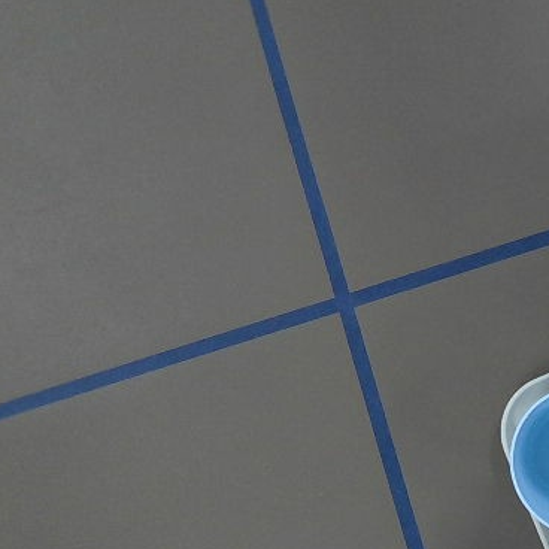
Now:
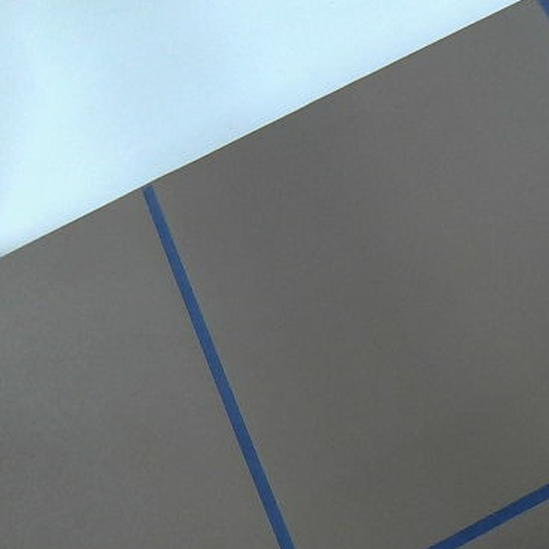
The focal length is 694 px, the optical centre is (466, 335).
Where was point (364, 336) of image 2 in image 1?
[442, 7]
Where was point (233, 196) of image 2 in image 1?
out of view
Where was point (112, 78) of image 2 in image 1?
out of view
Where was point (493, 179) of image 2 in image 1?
out of view
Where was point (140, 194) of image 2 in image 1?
out of view
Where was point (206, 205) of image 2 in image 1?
out of view
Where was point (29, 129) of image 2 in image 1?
out of view
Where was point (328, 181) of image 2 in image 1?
out of view
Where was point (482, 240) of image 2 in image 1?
out of view
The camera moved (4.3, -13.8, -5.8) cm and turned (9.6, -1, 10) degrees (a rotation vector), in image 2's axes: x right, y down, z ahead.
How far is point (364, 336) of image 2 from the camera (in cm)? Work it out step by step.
Match in image 1: (442, 7)
Lens distortion: small
With the camera's turn undone = (442, 7) rotated by (-9.6, 1, -10) degrees = (412, 147)
Disparity in y = 147 − 336 = -189 px
Pixels from centre = 147 − 335 = -188 px
Depth = (focal length × move down − pixels from centre × move ahead) ÷ disparity = (694 × (-13.8) − (-188) × (-5.8)) ÷ (-189) = (-9577.2 − 1090.4) ÷ (-189) = -10667.6 ÷ (-189) = 56.4 cm
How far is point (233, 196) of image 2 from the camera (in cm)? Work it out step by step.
Match in image 1: out of view, so can't triangulate
Estimated depth ≈ 61.1 cm
